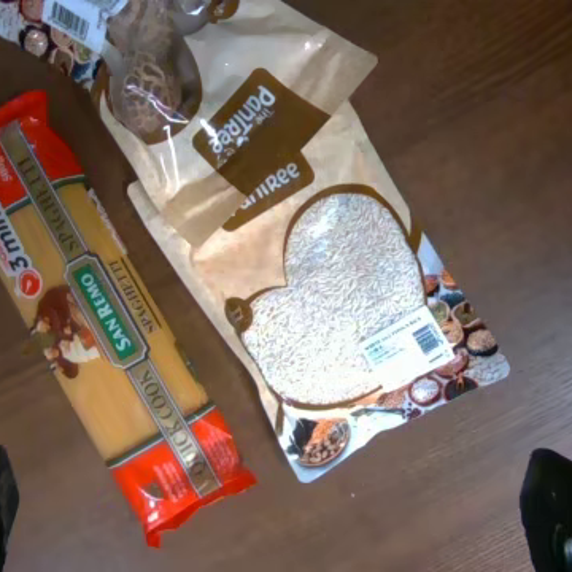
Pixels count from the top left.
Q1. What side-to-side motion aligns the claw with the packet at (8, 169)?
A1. 6.9 inches left

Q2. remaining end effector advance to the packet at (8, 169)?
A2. 10.6 inches

